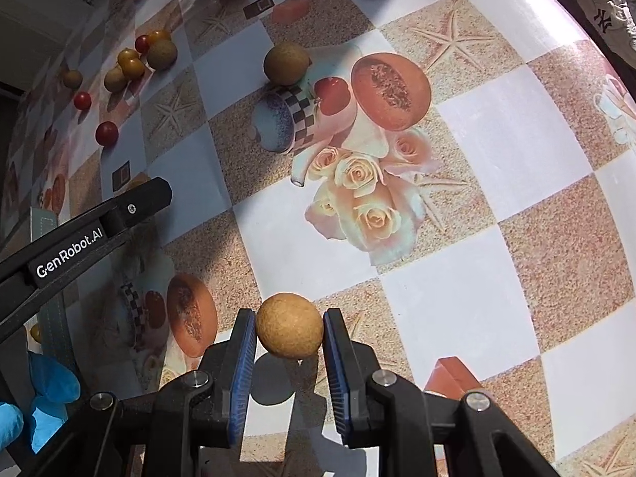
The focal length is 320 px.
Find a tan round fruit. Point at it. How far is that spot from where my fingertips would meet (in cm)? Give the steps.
Where the fingertips would meet: at (289, 326), depth ~ 12.9 cm
Tan round fruit: at (288, 320), depth ~ 10.6 cm
Ahead = object depth - fingertip depth = 10.6 - 12.9 = -2.3 cm
Right of the fingertips ~ -0.1 cm
Down from the fingertips ~ -0.8 cm
Distance = sqrt(ahead**2 + right**2 + down**2) = sqrt((-2.3)**2 + (-0.1)**2 + (-0.8)**2) = 2.4 cm
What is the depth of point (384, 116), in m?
0.15
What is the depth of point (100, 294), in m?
0.23
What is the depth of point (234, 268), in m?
0.18
